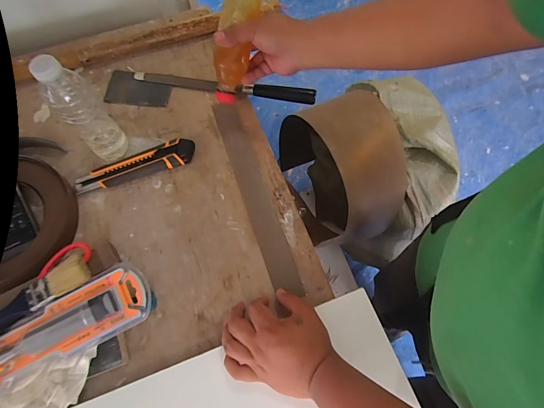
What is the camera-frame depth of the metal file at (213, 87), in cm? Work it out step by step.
Opposite edges: (134, 79), (315, 97)
Real size across the line of sight ≈ 32.3 cm
Size in pixels = √((315 - 134)² + (97 - 79)²) = 182 px
Focal length ≈ 340 px
Distance from the camera = focal length · real size / size in pixels = 340 · 32.3 / 182 = 60.3 cm
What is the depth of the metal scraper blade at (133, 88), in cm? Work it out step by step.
Opposite edges: (107, 86), (170, 95)
Real size across the line of sight ≈ 11.5 cm
Size in pixels = √((170 - 107)² + (95 - 86)²) = 64 px
Distance from the camera = focal length · real size / size in pixels = 340 · 11.5 / 64 = 61.1 cm
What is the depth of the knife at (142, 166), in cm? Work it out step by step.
Opposite edges: (74, 184), (195, 146)
Real size across the line of sight ≈ 20.3 cm
Size in pixels = √((195 - 74)² + (184 - 146)²) = 127 px
Distance from the camera = focal length · real size / size in pixels = 340 · 20.3 / 127 = 54.3 cm
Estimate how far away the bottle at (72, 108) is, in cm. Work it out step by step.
Opposite edges: (32, 58), (125, 152)
Real size across the line of sight ≈ 18.8 cm
Size in pixels = √((125 - 32)² + (152 - 58)²) = 132 px
Distance from the camera = focal length · real size / size in pixels = 340 · 18.8 / 132 = 48.4 cm
